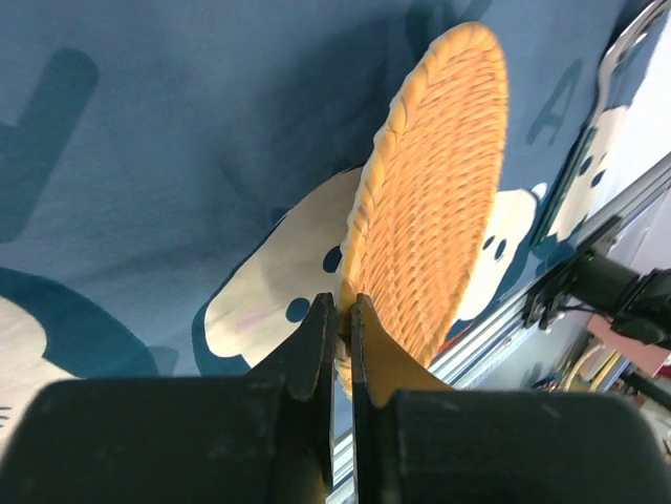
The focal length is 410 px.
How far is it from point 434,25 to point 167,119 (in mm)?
116

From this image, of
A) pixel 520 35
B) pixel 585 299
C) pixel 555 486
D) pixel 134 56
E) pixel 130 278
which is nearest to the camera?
pixel 555 486

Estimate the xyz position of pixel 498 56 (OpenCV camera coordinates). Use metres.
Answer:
(0.066, -0.082, 0.169)

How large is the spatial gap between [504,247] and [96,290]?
0.984 ft

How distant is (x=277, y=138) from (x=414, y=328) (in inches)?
4.74

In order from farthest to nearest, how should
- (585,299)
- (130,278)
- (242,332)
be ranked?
(585,299) → (242,332) → (130,278)

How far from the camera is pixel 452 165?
18.8 centimetres

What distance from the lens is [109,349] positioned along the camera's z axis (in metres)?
0.15

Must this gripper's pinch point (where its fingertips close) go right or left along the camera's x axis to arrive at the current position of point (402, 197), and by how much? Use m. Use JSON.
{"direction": "right", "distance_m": 0.024}

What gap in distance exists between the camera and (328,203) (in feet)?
0.60

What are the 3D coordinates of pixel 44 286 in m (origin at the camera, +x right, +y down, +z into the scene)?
(-0.090, 0.010, 0.124)

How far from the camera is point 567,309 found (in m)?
0.52

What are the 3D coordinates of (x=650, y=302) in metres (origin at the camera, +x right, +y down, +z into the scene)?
(0.325, 0.053, 0.425)

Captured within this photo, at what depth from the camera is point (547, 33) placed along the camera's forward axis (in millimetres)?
225

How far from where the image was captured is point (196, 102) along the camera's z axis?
0.12 metres

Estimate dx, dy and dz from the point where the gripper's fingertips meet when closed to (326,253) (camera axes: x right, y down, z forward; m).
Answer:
(-0.008, -0.019, 0.048)

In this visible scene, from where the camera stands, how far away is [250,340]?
7.68 inches

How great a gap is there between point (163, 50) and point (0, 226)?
0.212ft

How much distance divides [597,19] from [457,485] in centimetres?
31.3

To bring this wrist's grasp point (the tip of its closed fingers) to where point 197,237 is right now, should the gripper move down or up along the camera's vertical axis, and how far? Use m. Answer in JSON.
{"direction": "up", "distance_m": 0.025}

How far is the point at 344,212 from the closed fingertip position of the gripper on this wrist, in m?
0.06

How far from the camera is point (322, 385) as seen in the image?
7.3 centimetres

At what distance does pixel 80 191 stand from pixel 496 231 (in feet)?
0.90

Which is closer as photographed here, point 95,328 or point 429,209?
point 95,328

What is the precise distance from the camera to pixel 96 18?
0.10 meters

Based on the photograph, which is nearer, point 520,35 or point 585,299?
point 520,35

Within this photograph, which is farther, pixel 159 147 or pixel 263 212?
pixel 263 212
